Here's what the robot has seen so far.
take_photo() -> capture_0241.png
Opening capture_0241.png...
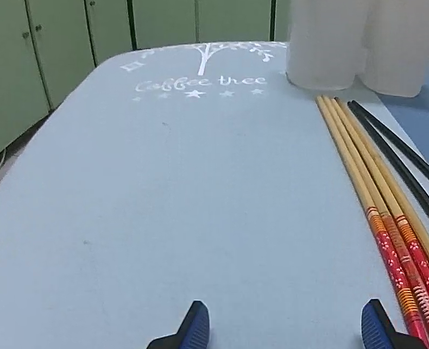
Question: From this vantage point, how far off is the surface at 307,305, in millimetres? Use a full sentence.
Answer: From the lens, the surface at 307,305 is about 130 millimeters away.

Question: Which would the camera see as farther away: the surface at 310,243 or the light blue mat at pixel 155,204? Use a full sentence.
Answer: Of the surface at 310,243 and the light blue mat at pixel 155,204, the one with the larger depth is the light blue mat at pixel 155,204.

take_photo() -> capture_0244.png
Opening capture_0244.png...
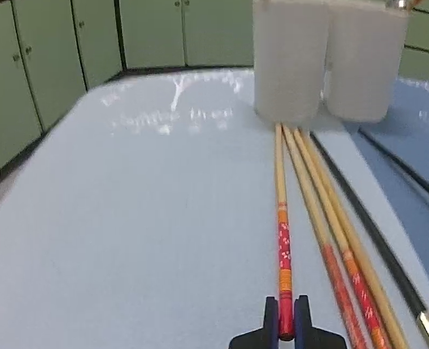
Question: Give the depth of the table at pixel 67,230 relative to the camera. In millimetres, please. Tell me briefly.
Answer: The table at pixel 67,230 sits 222 millimeters from the camera.

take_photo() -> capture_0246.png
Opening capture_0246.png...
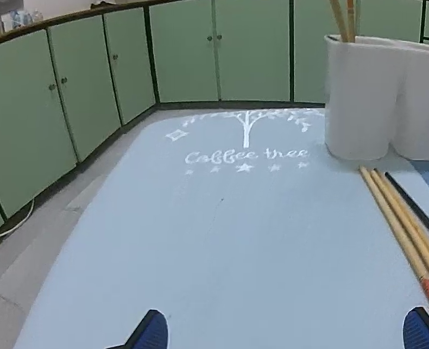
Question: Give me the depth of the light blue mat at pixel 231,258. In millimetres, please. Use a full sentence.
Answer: The light blue mat at pixel 231,258 sits 223 millimeters from the camera.

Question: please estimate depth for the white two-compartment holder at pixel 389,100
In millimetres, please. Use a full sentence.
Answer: The distance from the camera to the white two-compartment holder at pixel 389,100 is 288 millimeters.

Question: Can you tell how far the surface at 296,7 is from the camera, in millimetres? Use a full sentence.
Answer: From the lens, the surface at 296,7 is about 1676 millimeters away.

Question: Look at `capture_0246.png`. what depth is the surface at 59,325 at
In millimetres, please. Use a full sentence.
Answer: From where the picture was taken, the surface at 59,325 is about 188 millimeters away.

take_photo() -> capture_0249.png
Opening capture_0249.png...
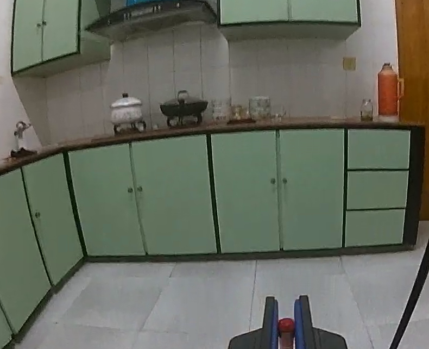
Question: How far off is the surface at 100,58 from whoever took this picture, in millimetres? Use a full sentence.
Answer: The range from the camera to the surface at 100,58 is 2296 millimeters.

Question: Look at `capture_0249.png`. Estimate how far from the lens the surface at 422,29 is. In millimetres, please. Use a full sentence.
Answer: The surface at 422,29 has a depth from the camera of 1913 millimeters.

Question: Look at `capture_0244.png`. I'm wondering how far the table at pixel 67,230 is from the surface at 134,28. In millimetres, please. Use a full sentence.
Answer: Measured in 3D, the distance from the surface at 134,28 to the table at pixel 67,230 is 2107 millimeters.

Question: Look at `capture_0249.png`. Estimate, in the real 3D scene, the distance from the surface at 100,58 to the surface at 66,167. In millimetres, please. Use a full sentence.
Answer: The direct distance between the surface at 100,58 and the surface at 66,167 works out to 859 millimeters.

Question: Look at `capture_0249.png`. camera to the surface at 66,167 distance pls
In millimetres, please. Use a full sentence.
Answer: From the lens, the surface at 66,167 is about 1989 millimeters away.

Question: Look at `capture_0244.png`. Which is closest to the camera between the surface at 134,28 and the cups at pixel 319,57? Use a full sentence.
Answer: Between the surface at 134,28 and the cups at pixel 319,57, the one more in the foreground is the cups at pixel 319,57.

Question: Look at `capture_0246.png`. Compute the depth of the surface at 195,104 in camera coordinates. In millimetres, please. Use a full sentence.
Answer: The estimated depth of the surface at 195,104 from the camera is 2233 millimeters.

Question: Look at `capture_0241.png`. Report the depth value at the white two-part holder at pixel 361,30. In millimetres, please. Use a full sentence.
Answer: The camera depth at the white two-part holder at pixel 361,30 is 264 millimeters.

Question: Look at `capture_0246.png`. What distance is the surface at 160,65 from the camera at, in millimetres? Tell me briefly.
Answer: The surface at 160,65 sits 2169 millimeters from the camera.

